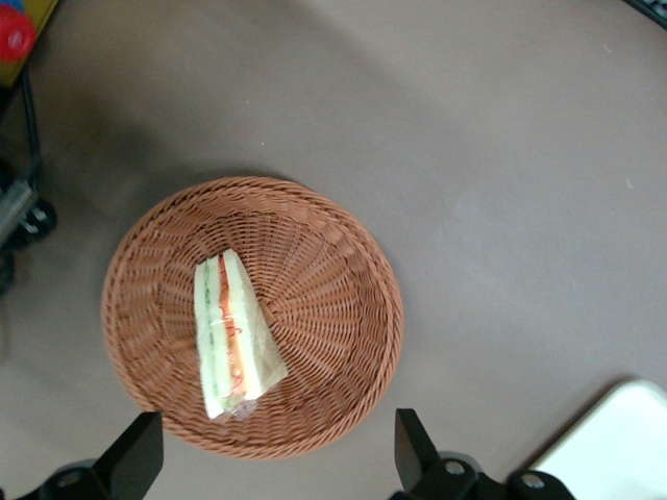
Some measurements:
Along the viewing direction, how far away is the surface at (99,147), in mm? 411 mm
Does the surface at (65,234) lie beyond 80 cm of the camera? No
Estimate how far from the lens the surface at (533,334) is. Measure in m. 0.459 m
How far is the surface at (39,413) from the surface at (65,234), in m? 0.220 m
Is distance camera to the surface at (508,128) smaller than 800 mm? Yes
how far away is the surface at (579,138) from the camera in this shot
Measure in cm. 41.4 cm
